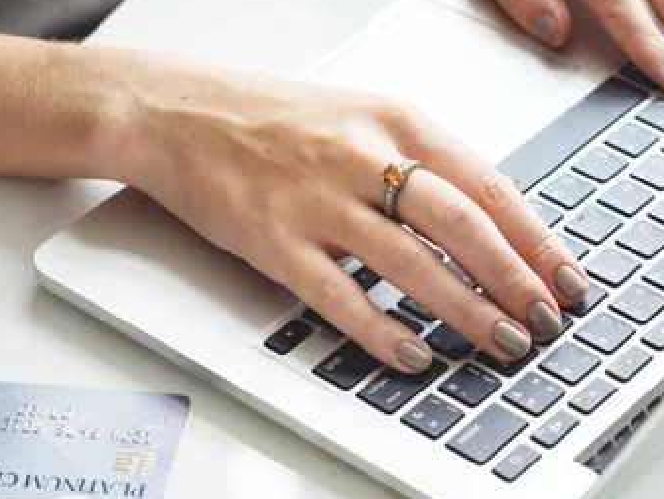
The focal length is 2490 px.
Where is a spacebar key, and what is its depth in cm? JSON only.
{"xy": [572, 131], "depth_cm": 86.6}
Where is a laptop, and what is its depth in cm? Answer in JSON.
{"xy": [635, 219], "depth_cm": 82.6}
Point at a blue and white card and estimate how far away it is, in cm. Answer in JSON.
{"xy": [44, 444], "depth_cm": 77.0}
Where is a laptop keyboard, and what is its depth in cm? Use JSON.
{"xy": [649, 233], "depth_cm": 81.9}
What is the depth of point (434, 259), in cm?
79.4
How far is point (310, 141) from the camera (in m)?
0.826
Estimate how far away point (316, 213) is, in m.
0.809
